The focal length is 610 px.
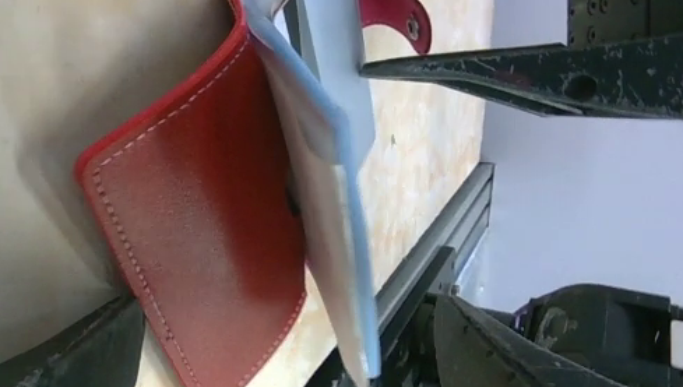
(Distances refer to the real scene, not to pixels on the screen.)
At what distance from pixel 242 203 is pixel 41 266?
0.197 feet

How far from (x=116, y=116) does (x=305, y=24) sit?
0.233 ft

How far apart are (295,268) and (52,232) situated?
96mm

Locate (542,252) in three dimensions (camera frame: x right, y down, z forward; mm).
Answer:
(221, 66, 692)

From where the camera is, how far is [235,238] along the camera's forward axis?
16.8 centimetres

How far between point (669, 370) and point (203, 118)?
30.3 cm

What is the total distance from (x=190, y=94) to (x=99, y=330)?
2.24 inches

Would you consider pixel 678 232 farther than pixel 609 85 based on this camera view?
Yes

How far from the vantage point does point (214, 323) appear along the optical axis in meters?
0.169

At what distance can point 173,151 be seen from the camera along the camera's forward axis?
13.7 centimetres

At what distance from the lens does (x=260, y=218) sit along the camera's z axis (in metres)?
0.178

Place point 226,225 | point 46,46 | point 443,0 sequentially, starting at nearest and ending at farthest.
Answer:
point 46,46, point 226,225, point 443,0

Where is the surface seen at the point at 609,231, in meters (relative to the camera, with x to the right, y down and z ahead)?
(0.278, 0.041, 0.657)

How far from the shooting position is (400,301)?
392mm

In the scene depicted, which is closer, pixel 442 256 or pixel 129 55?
pixel 129 55

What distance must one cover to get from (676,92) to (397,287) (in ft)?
0.833

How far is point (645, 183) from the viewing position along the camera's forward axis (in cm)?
63.2

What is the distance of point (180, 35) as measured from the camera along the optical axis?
155mm

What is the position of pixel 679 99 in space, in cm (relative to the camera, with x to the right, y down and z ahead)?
(8.3, -2.3, 15.8)

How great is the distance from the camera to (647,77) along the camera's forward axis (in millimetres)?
164

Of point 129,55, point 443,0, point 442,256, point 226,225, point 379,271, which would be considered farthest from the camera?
point 442,256

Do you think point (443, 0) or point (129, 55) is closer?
point (129, 55)

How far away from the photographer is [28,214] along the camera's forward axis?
116 millimetres
